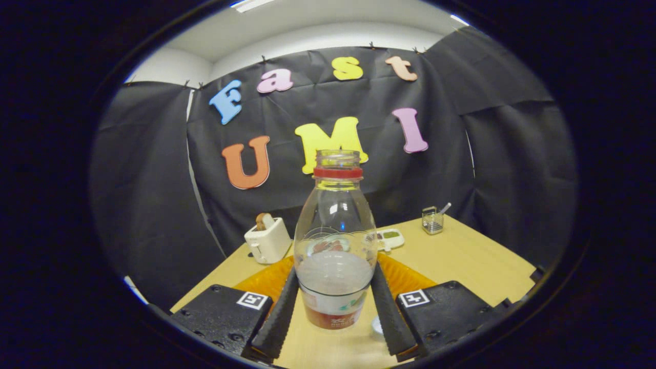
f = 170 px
Need the camera-distance difference: pixel (415, 90) minus the worktop near (461, 255). Tell me briefly. Answer: Around 348 mm deeper.
Which of pixel (213, 247) and the uncapped bottle near (335, 241) is at the greater distance from the camera? Answer in a sentence. Answer: I think pixel (213, 247).
In terms of depth, which comes first from the camera: pixel (464, 235) or pixel (358, 88)? Answer in a sentence. Answer: The closer one is pixel (464, 235).
Tell me the distance between pixel (464, 235) and the uncapped bottle near (335, 241). Tell me briefly. Answer: About 706 mm.
For this image, is pixel (396, 147) less than 2000 mm away from the camera? (yes/no) Answer: Yes
Report the depth value at pixel (398, 137). Answer in a sentence. Answer: I'd estimate 802 mm.
What's the range from the camera to pixel (219, 154)? Tell me briefly. Answer: 820 mm.
